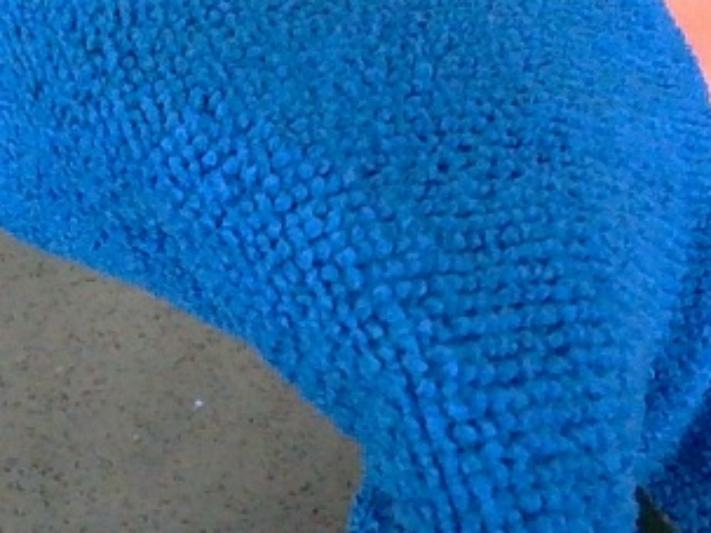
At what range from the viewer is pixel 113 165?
9.5cm

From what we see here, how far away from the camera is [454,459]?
0.070 metres

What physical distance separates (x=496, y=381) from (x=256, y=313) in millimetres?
24

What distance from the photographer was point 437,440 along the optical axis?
7.1 cm

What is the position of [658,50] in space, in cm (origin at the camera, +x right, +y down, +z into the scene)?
(4.1, -2.9, 12.4)

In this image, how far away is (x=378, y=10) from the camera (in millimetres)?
103

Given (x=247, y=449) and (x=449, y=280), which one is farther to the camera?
(x=247, y=449)

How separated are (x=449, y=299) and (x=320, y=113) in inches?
0.99

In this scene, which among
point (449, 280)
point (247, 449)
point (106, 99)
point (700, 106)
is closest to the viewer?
point (449, 280)

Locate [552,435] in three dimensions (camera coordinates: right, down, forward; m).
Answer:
(0.015, 0.013, 0.070)

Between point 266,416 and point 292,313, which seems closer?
point 292,313

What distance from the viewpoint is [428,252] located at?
78 mm

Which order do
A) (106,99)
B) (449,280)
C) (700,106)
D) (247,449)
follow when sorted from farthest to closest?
(247,449), (700,106), (106,99), (449,280)

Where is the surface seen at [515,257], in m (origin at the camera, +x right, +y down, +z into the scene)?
(0.014, -0.001, 0.079)

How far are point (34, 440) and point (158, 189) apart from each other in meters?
0.313

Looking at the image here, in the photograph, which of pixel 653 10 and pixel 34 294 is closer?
pixel 653 10

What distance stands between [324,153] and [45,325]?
13.52 inches

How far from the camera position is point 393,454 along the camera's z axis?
0.072 meters

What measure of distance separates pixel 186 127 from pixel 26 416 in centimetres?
31.9

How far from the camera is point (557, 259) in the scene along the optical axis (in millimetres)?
80

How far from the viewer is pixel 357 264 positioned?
7.8cm

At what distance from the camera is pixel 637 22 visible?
125 mm

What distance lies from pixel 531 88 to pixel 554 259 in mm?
26
